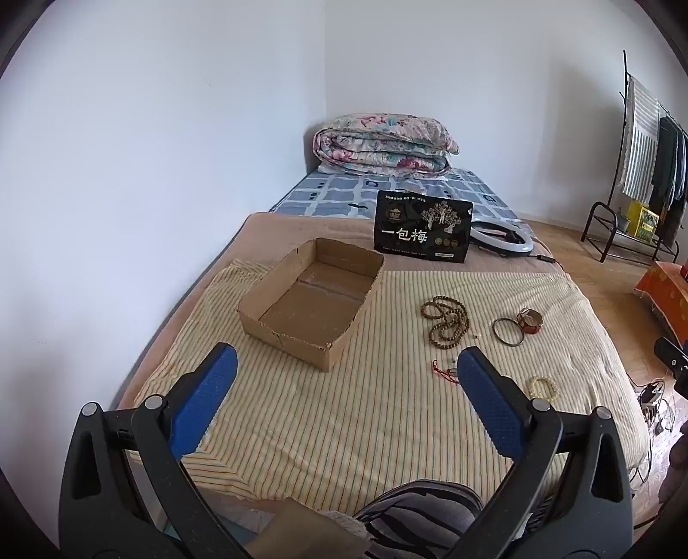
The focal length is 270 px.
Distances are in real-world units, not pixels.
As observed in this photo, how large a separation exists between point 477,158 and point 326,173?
1094mm

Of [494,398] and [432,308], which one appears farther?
[432,308]

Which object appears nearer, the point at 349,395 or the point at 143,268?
the point at 349,395

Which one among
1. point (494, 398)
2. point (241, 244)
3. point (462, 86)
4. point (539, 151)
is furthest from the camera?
point (539, 151)

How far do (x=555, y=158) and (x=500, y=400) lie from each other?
224.7 cm

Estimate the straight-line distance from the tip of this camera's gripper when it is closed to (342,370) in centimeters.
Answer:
27.1

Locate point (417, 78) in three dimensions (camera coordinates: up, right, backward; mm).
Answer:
(1250, 469, -1333)

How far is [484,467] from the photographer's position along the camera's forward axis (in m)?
0.23

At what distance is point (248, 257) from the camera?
2.042 ft

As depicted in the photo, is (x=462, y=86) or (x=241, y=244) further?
(x=462, y=86)

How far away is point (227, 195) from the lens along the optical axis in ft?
2.13

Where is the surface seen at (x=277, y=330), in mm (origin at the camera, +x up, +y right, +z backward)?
(-99, -112, -426)

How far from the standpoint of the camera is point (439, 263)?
0.62 metres

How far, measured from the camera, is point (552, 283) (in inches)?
21.09

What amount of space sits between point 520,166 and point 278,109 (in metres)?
1.70

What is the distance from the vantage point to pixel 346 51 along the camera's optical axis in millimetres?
1285

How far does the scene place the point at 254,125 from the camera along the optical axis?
718 mm

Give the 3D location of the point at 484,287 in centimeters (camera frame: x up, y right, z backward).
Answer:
(-3.5, 31.1, -53.3)

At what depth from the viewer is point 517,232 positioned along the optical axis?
731 mm

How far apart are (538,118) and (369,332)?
6.572ft

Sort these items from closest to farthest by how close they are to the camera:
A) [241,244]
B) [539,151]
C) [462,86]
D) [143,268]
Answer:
[143,268] → [241,244] → [462,86] → [539,151]

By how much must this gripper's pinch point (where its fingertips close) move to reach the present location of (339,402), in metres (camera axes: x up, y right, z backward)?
(-0.145, -0.008, -0.201)

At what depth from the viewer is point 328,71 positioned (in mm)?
1380

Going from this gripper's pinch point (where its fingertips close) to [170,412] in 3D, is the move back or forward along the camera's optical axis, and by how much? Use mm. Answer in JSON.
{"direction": "back", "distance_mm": 68}

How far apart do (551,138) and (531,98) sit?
1.113ft

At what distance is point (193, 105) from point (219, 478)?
671 mm

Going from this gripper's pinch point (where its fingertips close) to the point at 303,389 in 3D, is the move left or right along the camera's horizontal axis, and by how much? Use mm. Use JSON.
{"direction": "left", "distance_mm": 59}
